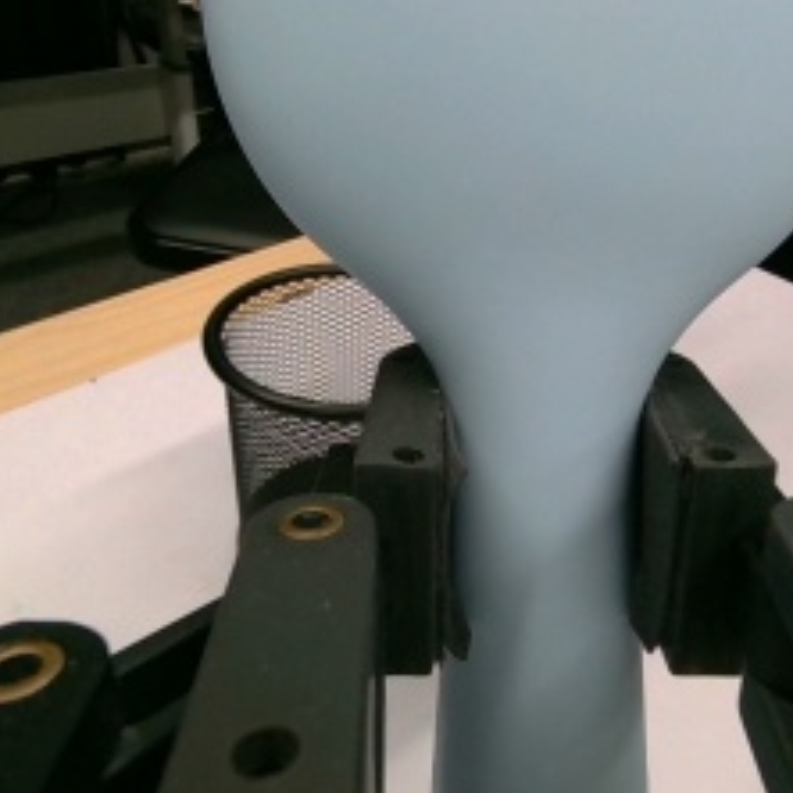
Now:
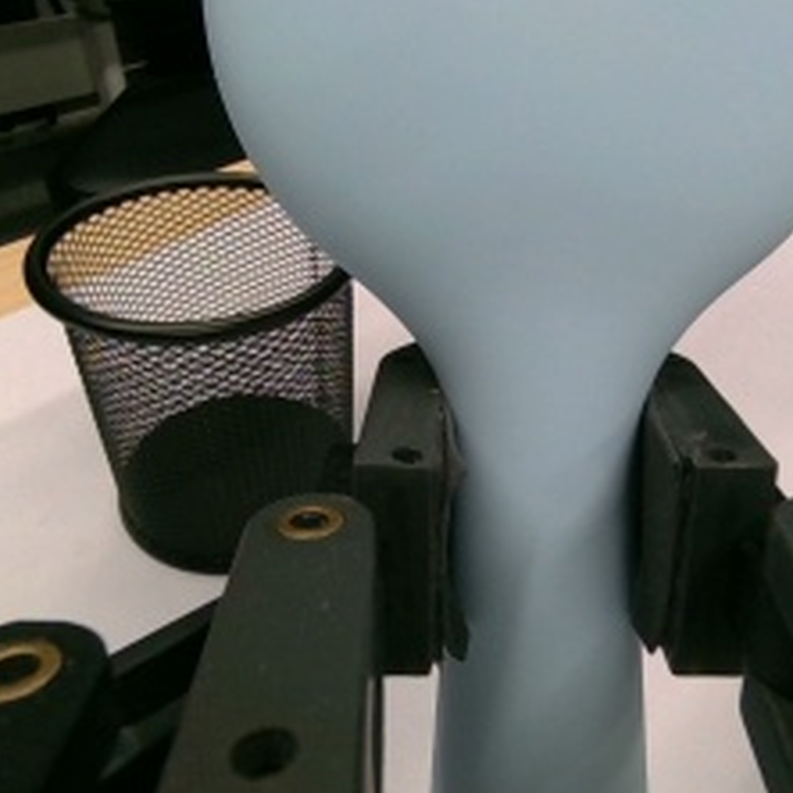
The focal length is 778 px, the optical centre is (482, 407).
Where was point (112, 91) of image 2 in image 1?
[186, 137]
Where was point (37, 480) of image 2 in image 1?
[164, 519]
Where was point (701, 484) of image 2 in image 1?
on the gripper
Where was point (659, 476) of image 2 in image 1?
on the gripper
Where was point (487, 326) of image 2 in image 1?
moved
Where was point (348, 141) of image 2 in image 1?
moved
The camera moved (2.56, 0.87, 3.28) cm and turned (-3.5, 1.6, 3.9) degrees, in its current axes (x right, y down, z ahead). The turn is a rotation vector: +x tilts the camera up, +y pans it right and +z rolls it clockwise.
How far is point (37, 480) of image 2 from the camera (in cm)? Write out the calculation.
Same point in image 1: (164, 519)
Lens distortion: small
Corrected for the turn = (164, 519) rotated by (3.5, -1.6, -3.9) degrees = (148, 494)
Parallax in x = 148 - 37 = 111 px
Pixels from centre = 148 - 482 = -334 px
Depth = (focal length * move right - pixels from centre * move ahead) / parallax = (778 * 2.56 - (-334) * 3.28) / 111 = (1991.68 - (-1095.52)) / 111 = 3087.2 / 111 = 27.8 cm
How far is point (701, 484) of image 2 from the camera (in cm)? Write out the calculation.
Same point in image 1: it moves with the camera, so can't triangulate
Depth by eye ≈ 7.9 cm
